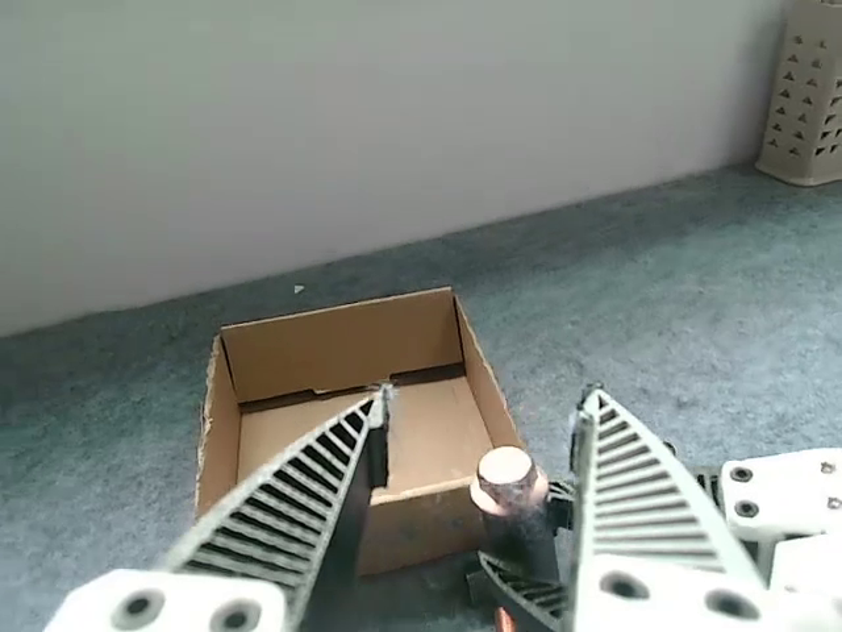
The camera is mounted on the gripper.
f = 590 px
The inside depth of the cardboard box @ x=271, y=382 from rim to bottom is 5.1 centimetres.
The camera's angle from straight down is 54°.
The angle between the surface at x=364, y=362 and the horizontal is 64°.
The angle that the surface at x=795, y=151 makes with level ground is 89°.
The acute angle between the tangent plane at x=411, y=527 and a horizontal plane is 88°.
